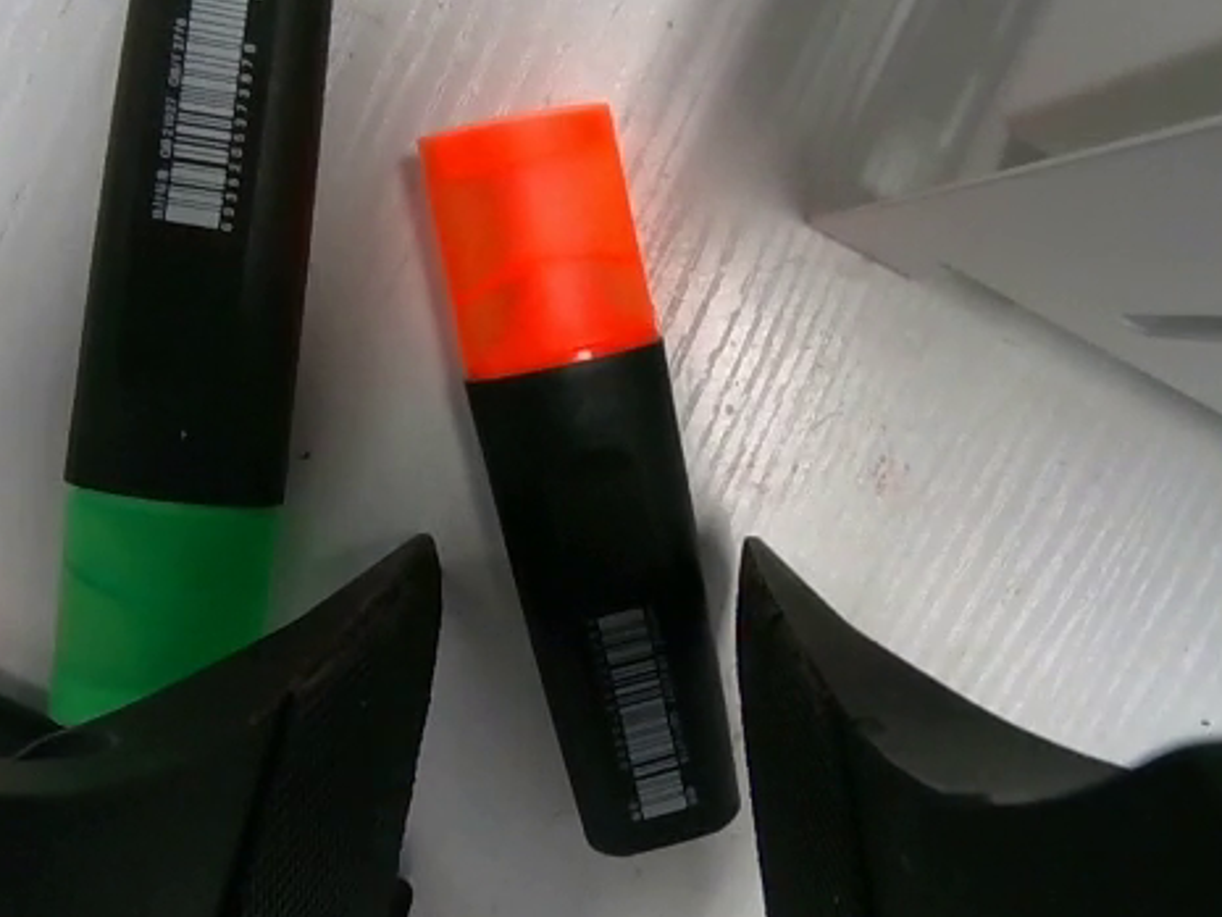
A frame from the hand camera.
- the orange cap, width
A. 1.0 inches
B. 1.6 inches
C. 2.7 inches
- A. 1.0 inches
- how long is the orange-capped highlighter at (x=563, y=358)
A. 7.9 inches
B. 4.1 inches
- B. 4.1 inches
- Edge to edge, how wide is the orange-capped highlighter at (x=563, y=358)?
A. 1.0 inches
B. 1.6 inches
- A. 1.0 inches
